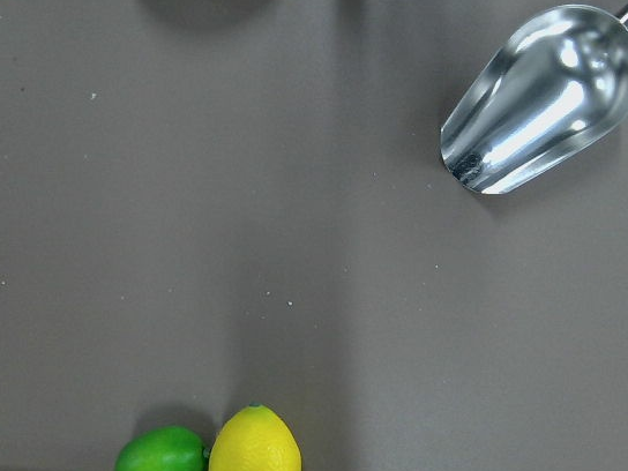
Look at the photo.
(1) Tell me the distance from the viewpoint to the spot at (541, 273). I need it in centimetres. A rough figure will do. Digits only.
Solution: 40
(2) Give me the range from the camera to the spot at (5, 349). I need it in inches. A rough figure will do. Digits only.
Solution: 18
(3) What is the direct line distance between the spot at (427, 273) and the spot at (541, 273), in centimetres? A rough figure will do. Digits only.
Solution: 9
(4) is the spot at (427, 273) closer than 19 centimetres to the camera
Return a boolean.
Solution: false
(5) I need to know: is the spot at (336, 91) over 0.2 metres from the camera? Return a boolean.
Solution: true
